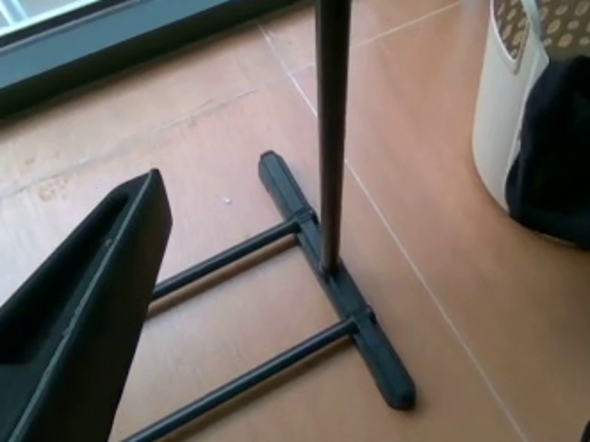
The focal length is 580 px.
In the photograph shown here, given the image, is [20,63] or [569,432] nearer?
[569,432]

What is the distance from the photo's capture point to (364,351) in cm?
74.6

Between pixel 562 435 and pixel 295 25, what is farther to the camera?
pixel 295 25

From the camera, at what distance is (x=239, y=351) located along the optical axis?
0.775 m

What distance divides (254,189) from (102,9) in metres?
0.444

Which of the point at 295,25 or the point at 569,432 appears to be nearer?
the point at 569,432

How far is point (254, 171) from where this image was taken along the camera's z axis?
902 millimetres

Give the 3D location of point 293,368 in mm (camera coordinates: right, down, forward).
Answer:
(-1, 190, 756)

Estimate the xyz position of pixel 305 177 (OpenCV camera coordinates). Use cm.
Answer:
(1.8, -6.7, 89.1)

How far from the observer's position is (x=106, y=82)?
1.010 meters

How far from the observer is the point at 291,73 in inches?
39.44

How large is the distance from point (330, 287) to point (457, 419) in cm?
23.5

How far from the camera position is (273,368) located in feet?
2.427

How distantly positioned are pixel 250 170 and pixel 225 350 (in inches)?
11.05

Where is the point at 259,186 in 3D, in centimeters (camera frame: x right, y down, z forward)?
(-5.2, -5.3, 89.1)

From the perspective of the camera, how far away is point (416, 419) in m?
0.722

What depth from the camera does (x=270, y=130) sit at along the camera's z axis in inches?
37.02

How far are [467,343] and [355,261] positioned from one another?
0.622ft

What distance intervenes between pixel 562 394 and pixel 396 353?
0.720ft

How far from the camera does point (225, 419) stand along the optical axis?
0.735 m

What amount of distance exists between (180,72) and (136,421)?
0.576m
